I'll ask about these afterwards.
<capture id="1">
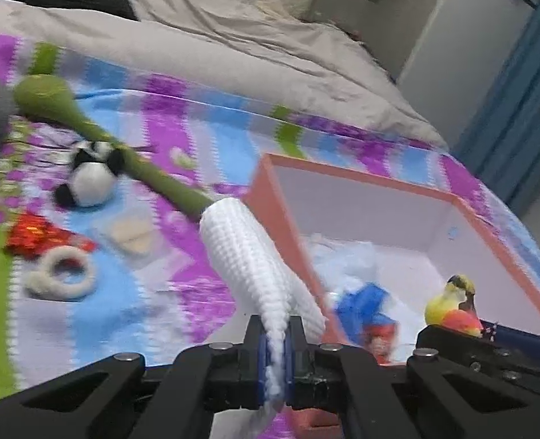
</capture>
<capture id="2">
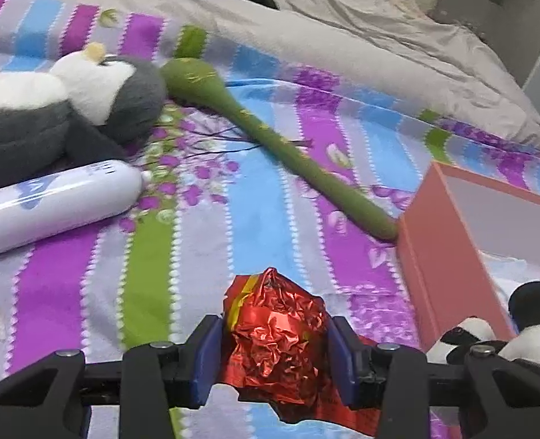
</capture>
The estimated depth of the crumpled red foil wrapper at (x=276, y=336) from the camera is 5.6 in.
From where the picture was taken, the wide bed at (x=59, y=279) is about 13.7 in away.
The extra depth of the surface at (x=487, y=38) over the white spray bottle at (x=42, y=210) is 64.8 in.
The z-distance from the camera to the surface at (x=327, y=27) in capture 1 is 55.0 in.
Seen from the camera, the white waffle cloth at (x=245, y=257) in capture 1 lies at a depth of 6.6 in.
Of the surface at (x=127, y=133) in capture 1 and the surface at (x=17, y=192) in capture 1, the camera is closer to the surface at (x=17, y=192) in capture 1.
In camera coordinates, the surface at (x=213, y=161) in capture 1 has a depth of 26.7 in.
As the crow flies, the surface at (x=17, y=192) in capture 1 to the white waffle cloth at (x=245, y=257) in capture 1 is 16.6 in.
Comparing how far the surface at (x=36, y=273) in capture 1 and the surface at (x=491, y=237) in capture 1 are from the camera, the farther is the surface at (x=491, y=237) in capture 1.
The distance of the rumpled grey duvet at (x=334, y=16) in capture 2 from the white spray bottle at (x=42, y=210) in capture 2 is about 36.3 in.
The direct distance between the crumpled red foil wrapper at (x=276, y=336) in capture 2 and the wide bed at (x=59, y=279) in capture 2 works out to 11.0 in.
